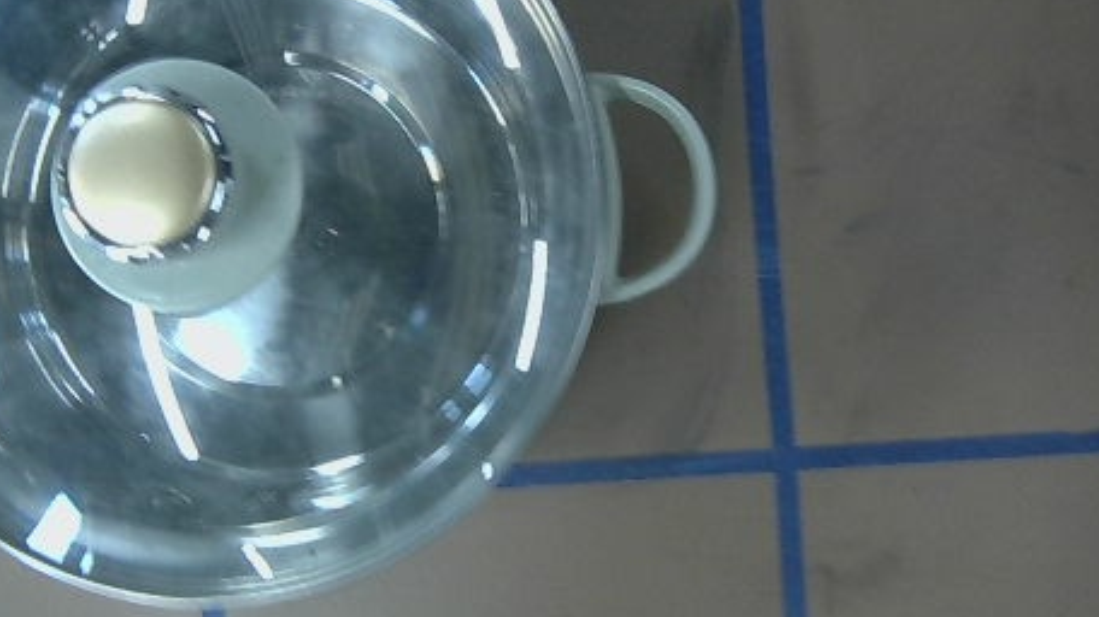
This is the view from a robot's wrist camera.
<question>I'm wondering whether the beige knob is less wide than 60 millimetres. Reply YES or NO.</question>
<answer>YES</answer>
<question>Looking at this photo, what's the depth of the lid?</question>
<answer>Approx. 277 millimetres</answer>
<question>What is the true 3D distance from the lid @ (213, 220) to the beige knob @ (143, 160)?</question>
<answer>Approx. 22 millimetres</answer>
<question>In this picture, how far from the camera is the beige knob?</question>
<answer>Approx. 271 millimetres</answer>
